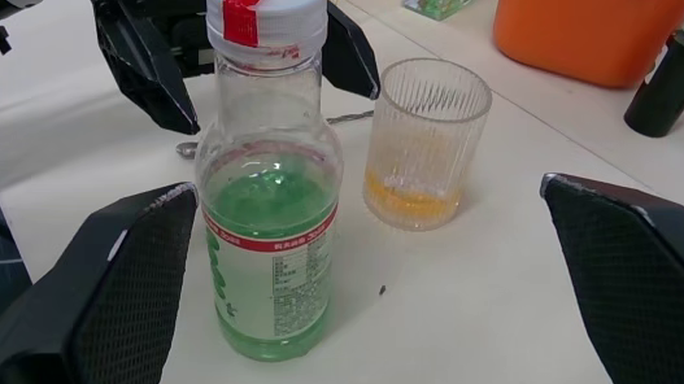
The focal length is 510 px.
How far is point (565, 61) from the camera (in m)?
0.480
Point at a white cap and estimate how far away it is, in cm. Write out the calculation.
Position in the image: (288, 17)
Opposite edges: (207, 14), (326, 14)
Apparent span = 326 - 207 = 119 px
Actual span ≈ 3.8 cm
Distance from the camera = focal length × actual span / apparent span = 510 × 3.8 / 119 = 16.3 cm
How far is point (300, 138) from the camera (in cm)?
19.3
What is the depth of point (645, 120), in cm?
42.9
